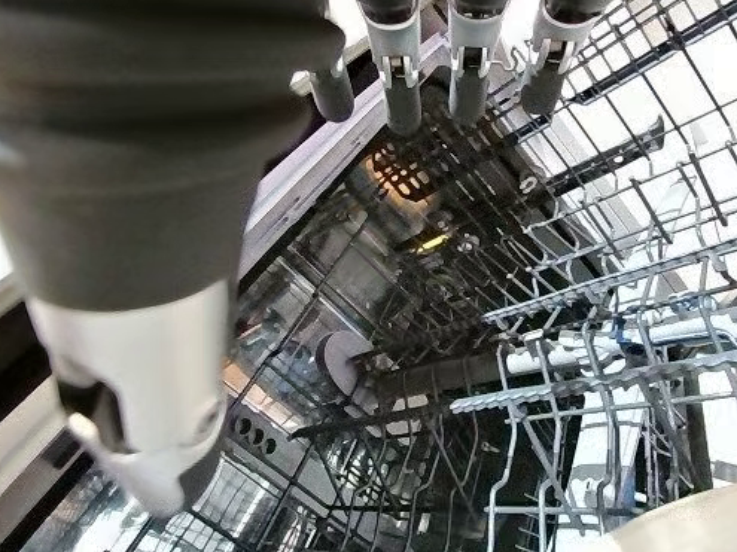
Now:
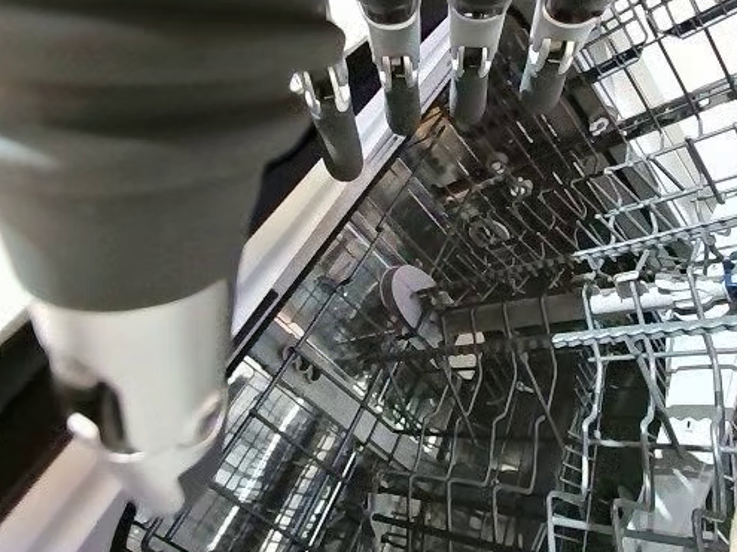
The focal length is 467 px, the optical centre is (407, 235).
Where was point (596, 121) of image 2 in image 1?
[525, 179]
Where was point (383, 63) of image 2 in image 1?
on the gripper
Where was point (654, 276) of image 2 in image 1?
[558, 333]
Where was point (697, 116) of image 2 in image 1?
[613, 173]
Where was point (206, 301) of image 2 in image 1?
on the gripper
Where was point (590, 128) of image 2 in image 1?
[520, 186]
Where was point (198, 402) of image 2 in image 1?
on the gripper
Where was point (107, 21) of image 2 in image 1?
on the gripper
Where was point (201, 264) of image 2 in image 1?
on the gripper
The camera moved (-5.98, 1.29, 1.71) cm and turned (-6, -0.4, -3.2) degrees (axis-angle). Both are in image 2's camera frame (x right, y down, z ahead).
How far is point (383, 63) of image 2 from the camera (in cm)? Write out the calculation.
In image 1: it moves with the camera, so can't triangulate
Depth by eye ≈ 16.0 cm
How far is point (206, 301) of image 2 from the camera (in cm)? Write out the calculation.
In image 1: it moves with the camera, so can't triangulate
Depth by eye ≈ 6.5 cm
